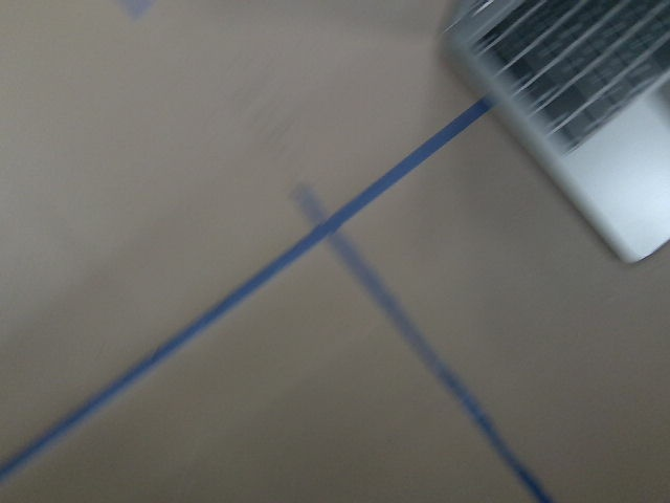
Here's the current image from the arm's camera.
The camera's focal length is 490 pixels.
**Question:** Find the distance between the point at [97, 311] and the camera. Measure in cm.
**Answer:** Looks like 37.1 cm.

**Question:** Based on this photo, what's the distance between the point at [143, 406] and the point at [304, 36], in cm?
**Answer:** I get 30.1 cm.

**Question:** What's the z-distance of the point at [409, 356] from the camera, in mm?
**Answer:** Maybe 362 mm.

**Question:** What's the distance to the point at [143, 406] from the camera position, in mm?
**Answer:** I'd say 375 mm.

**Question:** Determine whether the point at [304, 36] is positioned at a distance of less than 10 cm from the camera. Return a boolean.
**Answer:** False

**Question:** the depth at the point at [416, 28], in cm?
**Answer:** Around 34.4 cm.

